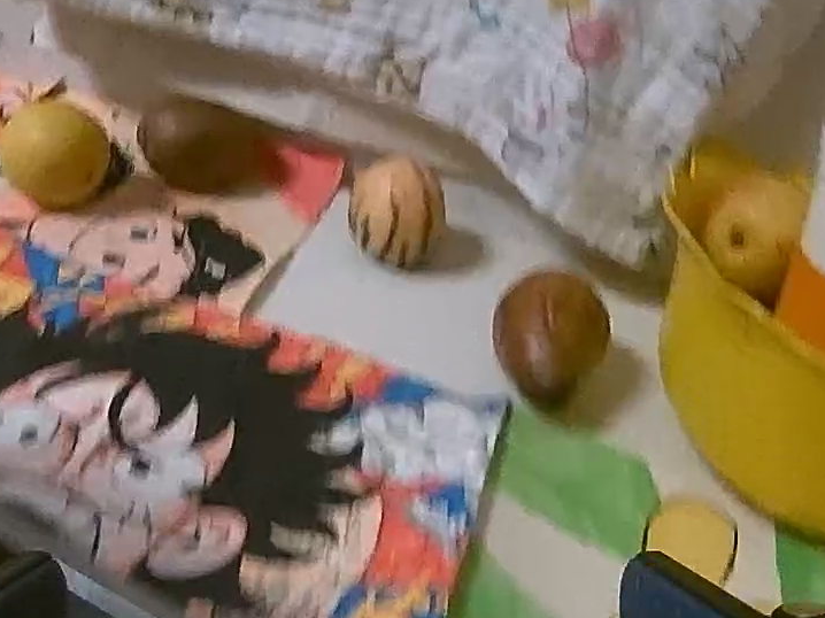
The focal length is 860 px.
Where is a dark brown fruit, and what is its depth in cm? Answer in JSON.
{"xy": [202, 143], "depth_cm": 45.4}
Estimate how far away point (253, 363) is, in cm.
35.5
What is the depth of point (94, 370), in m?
0.338
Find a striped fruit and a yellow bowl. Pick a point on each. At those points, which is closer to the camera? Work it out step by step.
Striped fruit: pixel (394, 211), depth ≈ 42.1 cm
Yellow bowl: pixel (817, 435), depth ≈ 28.1 cm
Compare the depths: 28.1 < 42.1
Closer: yellow bowl
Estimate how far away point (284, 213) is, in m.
0.470
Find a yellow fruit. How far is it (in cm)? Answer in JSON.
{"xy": [55, 154], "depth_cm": 41.0}
